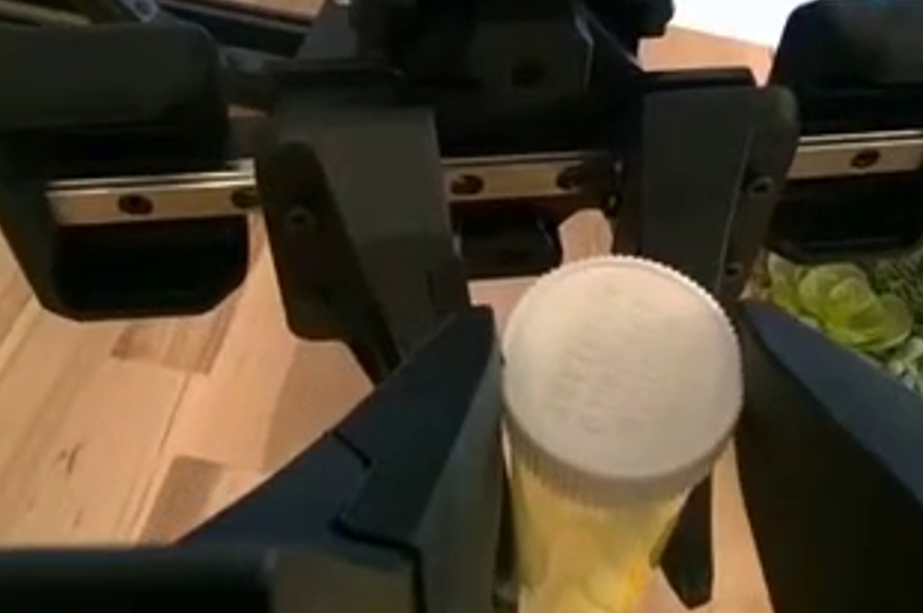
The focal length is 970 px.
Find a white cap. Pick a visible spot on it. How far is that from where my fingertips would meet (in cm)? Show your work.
Where the fingertips would meet: pixel (623, 344), depth ≈ 10.9 cm
White cap: pixel (620, 340), depth ≈ 10.1 cm
Ahead = object depth - fingertip depth = 10.1 - 10.9 = -0.8 cm
Right of the fingertips ≈ -0.1 cm
Down from the fingertips ≈ -0.2 cm
Total distance = sqrt(ahead^2 + right^2 + down^2) = sqrt((-0.8)^2 + (-0.1)^2 + (-0.2)^2) = 0.8 cm
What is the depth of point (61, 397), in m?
0.393
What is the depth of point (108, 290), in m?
0.186
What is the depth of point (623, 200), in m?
0.169
